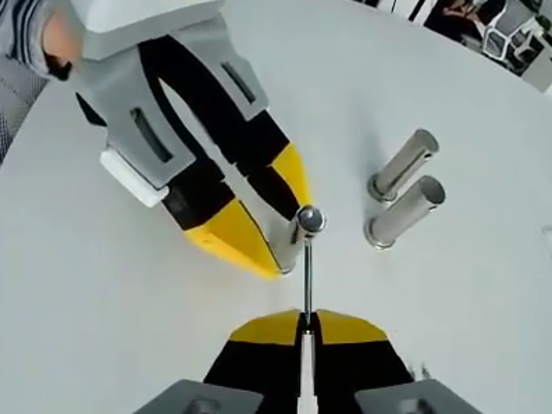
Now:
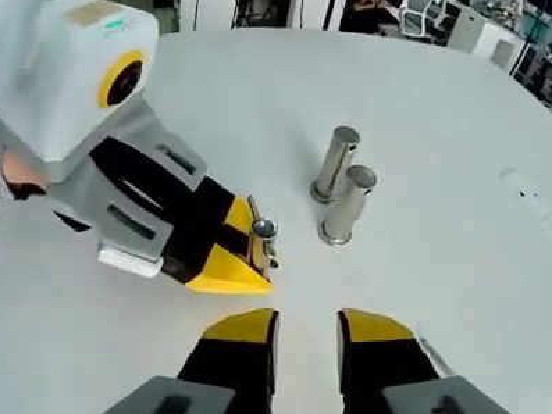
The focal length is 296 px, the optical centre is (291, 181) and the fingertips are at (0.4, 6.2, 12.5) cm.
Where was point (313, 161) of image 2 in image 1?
[379, 154]
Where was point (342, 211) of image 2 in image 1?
[398, 217]
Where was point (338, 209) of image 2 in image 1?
[394, 212]
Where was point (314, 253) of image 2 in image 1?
[354, 249]
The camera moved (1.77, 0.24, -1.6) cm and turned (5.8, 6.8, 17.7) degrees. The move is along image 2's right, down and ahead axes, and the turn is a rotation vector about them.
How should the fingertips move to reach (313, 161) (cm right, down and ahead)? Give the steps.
Same point in image 1: (379, 154)
Lens distortion: too large to triangulate
Estimated depth: about 27.5 cm
Right of the camera = (x - centre x) * depth / focal length = (313 - 291) * 27.5 / 296 = 2.0 cm
Down from the camera = (y - centre y) * depth / focal length = (161 - 181) * 27.5 / 296 = -1.9 cm
Offset = (right, down, depth) - fingertips = (2.0, -1.9, 27.5) - (0.4, 6.2, 12.5) = (1.6, -8.1, 15.0) cm
Would closing now pinch that exact spot? no
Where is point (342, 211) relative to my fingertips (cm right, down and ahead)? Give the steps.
Same point in image 1: (398, 217)
Lens distortion: too large to triangulate
Estimated depth: about 19.3 cm
Right of the camera = (x - centre x) * depth / focal length = (342 - 291) * 19.3 / 296 = 3.3 cm
Down from the camera = (y - centre y) * depth / focal length = (211 - 181) * 19.3 / 296 = 2.0 cm
Offset = (right, down, depth) - fingertips = (3.3, 2.0, 19.3) - (0.4, 6.2, 12.5) = (2.9, -4.2, 6.8) cm
Would closing now pinch that exact spot? no
